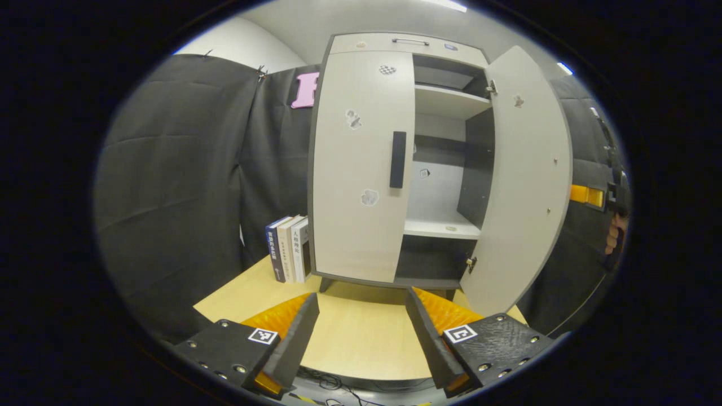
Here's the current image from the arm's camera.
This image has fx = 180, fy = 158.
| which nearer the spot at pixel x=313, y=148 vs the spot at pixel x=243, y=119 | the spot at pixel x=313, y=148 |
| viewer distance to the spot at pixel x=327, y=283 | 25 inches |
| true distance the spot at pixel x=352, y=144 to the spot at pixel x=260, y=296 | 27 inches |
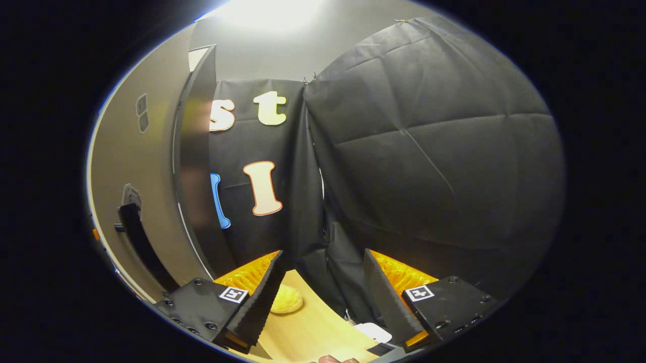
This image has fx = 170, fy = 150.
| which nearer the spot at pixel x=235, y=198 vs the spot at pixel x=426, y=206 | the spot at pixel x=426, y=206 |
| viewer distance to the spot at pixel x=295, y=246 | 35 inches |
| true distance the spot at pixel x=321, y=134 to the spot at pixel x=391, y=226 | 25 inches |
